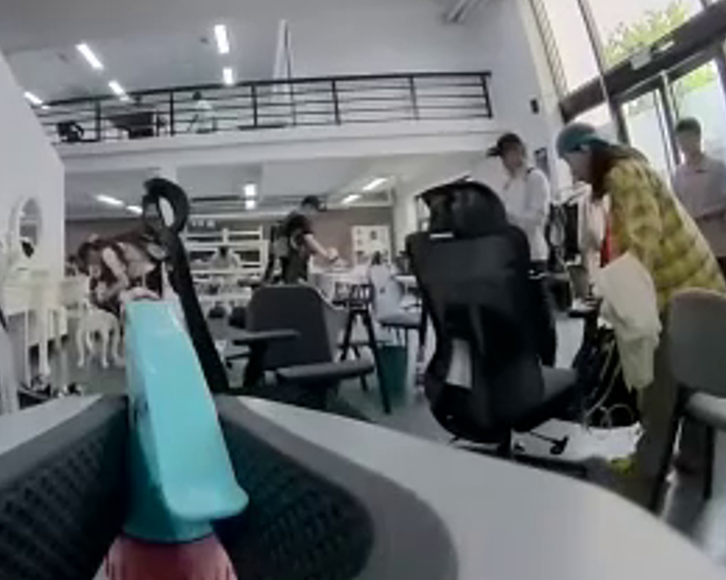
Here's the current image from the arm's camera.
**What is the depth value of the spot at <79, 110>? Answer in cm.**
543.1cm

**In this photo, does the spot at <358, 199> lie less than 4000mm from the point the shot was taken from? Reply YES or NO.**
NO

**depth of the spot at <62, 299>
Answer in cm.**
318.1cm

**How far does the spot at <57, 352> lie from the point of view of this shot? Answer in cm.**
341.7cm

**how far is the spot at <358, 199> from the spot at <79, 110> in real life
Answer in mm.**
5862mm

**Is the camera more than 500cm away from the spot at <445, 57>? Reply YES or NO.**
YES

